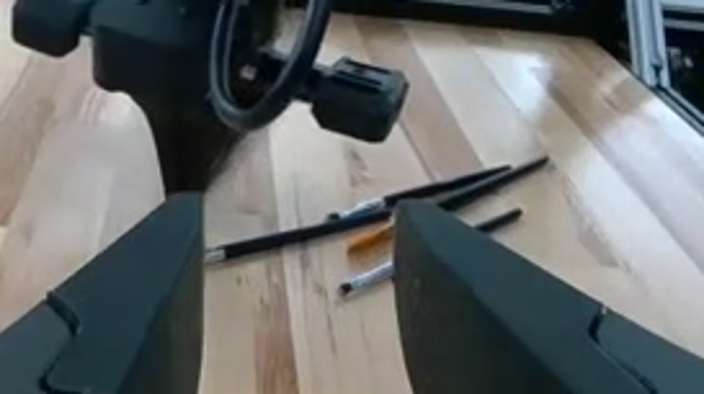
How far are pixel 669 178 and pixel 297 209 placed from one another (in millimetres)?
258

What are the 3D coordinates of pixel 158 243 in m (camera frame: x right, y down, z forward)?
(-0.021, 0.005, 0.090)

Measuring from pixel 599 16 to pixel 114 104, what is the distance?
48.9 cm

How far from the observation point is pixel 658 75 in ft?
2.394

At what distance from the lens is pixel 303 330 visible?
0.370 metres

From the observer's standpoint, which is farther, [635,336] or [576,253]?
[576,253]

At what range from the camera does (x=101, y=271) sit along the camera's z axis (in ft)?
0.268

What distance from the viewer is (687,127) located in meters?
0.651

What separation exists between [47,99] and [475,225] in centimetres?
27.6

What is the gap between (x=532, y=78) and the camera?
696mm

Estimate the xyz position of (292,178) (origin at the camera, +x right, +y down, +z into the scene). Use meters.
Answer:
(-0.035, -0.011, 0.483)

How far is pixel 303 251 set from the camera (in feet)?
1.385

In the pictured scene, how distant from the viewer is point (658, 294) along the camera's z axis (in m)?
0.448

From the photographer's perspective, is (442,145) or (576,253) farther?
(442,145)

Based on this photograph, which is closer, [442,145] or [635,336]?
[635,336]

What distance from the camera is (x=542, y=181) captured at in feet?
1.754

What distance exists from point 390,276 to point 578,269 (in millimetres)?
105

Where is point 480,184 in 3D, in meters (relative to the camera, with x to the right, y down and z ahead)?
(0.073, -0.009, 0.507)

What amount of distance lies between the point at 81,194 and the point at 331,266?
13.6 centimetres

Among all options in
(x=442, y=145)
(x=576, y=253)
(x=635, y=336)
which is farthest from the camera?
(x=442, y=145)

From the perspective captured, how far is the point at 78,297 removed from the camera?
7.6cm

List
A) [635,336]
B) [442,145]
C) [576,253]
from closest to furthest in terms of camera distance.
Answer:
[635,336]
[576,253]
[442,145]
